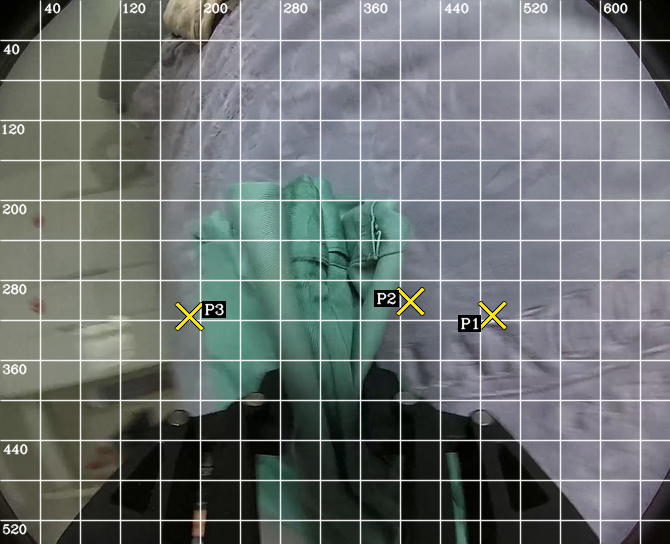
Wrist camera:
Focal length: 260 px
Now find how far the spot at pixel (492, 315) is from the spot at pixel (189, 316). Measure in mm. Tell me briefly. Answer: Best guess: 505 millimetres.
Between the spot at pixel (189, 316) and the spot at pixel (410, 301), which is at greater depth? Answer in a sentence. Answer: The spot at pixel (189, 316) is further away.
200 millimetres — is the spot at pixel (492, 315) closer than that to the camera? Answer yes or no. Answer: Yes.
